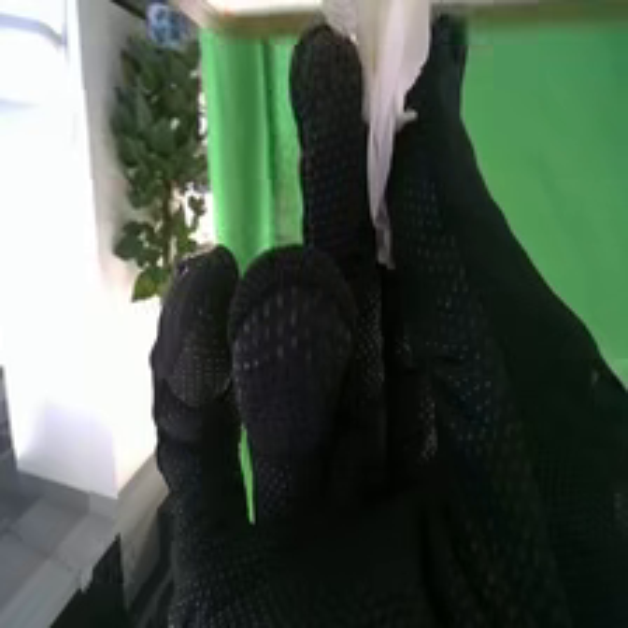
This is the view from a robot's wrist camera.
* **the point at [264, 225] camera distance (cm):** 122.0
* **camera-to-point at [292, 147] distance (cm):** 117.0
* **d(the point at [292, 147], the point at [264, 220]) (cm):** 18.8
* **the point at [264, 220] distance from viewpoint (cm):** 121.7
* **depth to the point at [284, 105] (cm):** 115.2
